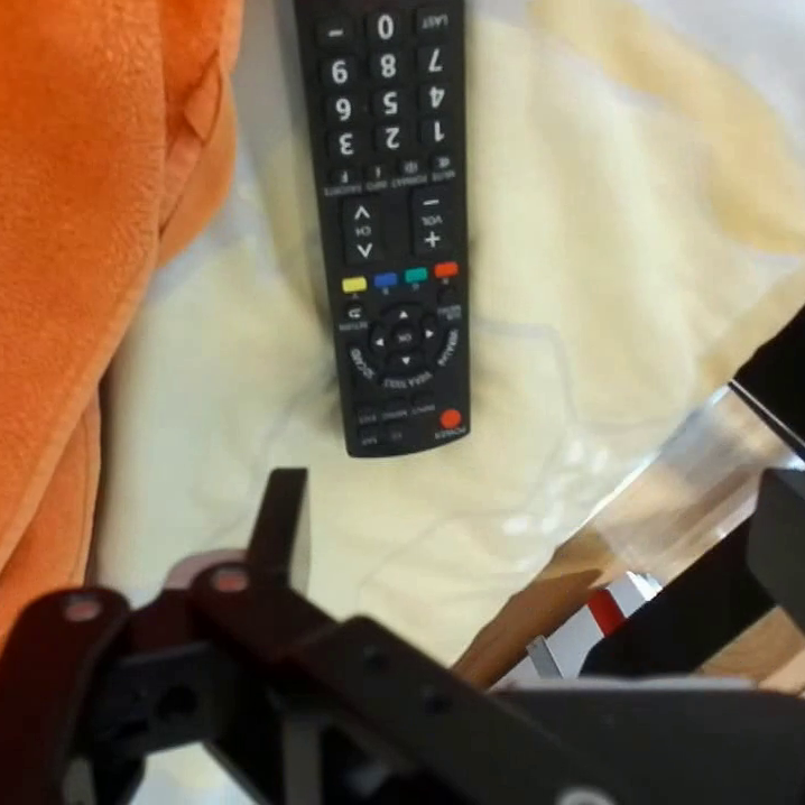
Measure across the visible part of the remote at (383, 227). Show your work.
Physical span ≈ 5.1 cm
Opposite edges: (320, 228), (467, 226)
Apparent span = sqrt((467 - 320)^2 + (228 - 226)^2) = 147 px
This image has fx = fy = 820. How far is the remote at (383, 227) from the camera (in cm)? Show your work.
Depth = focal length * physical span / apparent span = 820 * 5.1 / 147 = 28.4 cm
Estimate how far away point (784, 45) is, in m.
0.29
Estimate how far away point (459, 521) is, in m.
0.37
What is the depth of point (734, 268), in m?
0.34
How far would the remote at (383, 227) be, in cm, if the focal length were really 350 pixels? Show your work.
Depth = focal length * physical span / apparent span = 350 * 5.1 / 147 = 12.1 cm
